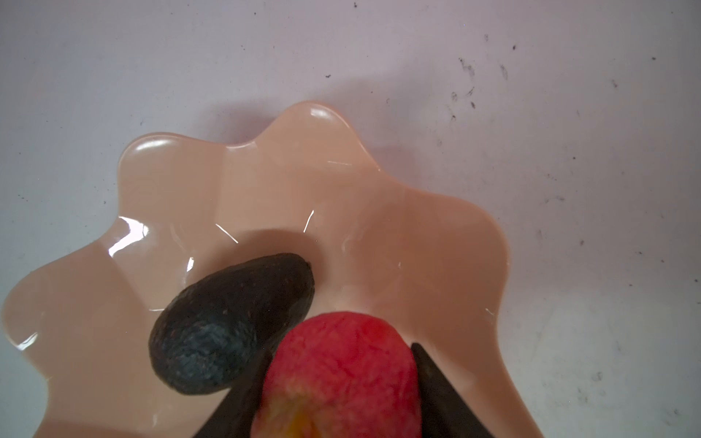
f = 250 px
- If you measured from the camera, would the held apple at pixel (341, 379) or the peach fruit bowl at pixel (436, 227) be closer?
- the held apple
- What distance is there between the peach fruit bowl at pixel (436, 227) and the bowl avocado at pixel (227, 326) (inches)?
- 4.4 in
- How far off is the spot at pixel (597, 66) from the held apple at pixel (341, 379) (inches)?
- 10.1 in
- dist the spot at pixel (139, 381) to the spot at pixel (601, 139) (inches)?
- 13.2 in
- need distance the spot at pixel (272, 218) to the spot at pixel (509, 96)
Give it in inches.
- 7.4 in
